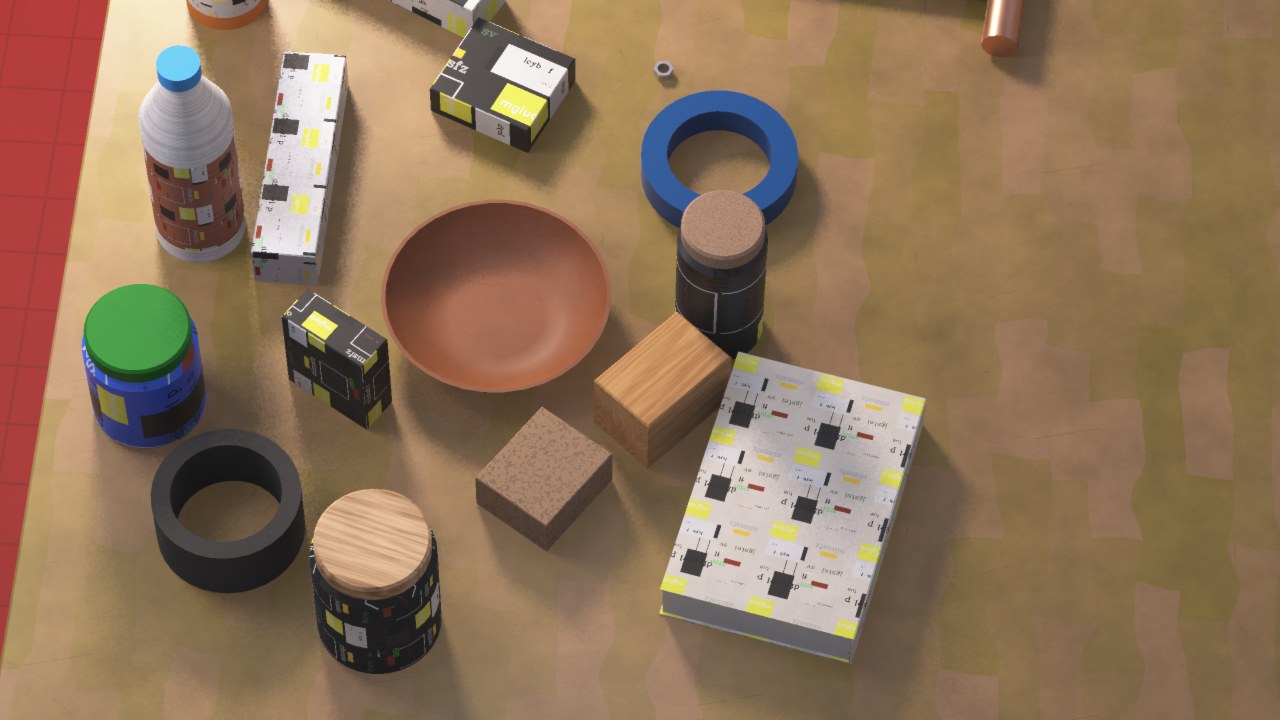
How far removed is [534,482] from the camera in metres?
2.881

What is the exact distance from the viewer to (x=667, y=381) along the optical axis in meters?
2.901

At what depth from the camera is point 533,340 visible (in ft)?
9.777

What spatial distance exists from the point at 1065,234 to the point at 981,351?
0.390 ft

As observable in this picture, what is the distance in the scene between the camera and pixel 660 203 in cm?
303.0

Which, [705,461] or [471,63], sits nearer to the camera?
[705,461]

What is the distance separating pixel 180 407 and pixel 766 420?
40.3 centimetres

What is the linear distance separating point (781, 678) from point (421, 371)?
0.347 metres

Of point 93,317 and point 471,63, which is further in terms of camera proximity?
point 471,63

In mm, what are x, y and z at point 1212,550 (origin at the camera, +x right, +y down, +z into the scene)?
(393, 131, 2899)

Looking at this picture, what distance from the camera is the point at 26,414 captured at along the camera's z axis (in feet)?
12.114

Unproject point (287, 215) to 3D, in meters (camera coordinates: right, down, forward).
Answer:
(-0.250, -0.102, 2.995)

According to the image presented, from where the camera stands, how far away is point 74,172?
12.564 ft

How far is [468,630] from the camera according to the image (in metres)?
2.861

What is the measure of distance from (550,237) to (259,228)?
206 millimetres

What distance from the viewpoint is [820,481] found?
2885mm
